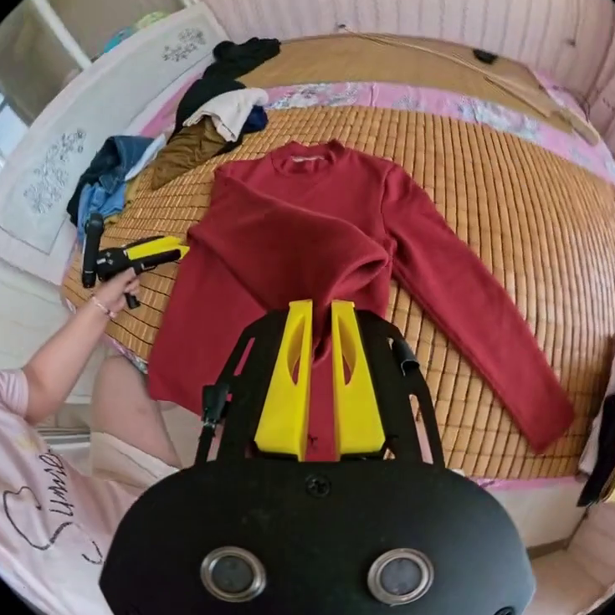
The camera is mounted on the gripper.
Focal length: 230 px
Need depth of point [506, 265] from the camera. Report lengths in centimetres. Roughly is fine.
32
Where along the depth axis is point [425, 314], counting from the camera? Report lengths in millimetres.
338
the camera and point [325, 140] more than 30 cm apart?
Yes
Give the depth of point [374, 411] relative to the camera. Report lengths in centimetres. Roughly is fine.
7
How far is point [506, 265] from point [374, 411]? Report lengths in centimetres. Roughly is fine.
43
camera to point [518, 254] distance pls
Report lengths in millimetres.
318
